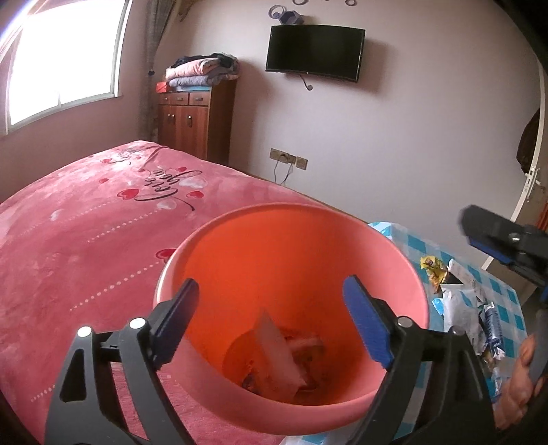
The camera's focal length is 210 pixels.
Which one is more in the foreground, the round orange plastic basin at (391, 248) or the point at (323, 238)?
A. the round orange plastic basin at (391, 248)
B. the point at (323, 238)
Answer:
A
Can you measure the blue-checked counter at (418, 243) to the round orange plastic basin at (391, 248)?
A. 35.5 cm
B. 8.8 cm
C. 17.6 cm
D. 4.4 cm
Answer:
A
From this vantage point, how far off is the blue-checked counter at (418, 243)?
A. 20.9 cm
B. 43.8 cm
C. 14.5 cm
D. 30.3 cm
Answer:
B
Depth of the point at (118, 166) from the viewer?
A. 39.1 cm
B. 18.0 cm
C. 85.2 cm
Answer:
C
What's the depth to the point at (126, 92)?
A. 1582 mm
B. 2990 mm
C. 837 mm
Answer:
A
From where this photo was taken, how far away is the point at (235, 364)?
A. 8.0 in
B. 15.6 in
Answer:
A
